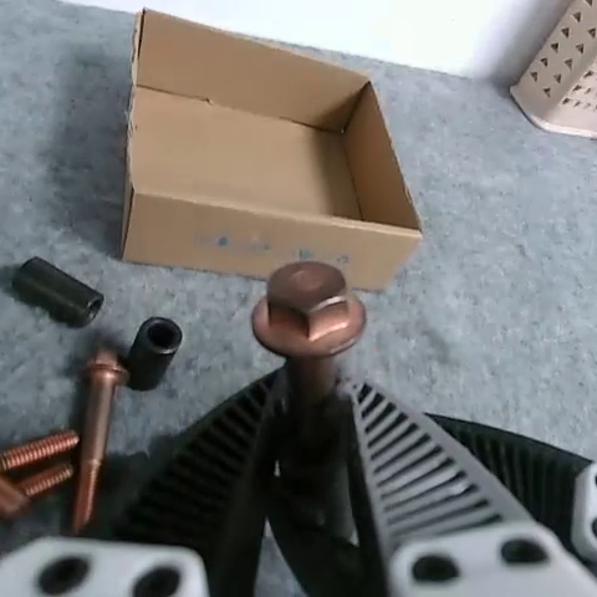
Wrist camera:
vertically in the picture, does the cardboard box located at (264, 164) go down or up to reach the copper bolt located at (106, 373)? -> down
Quick one: in the image, is the copper bolt right of the cardboard box located at (264, 164) or left of it? -> left
Is the cardboard box located at (264, 164) supposed to come closer to the camera or go farther from the camera to get to the copper bolt? -> closer
Would a finger opening of 0.06 metres be too small for the cardboard box located at (264, 164)? Answer yes or no. -> yes
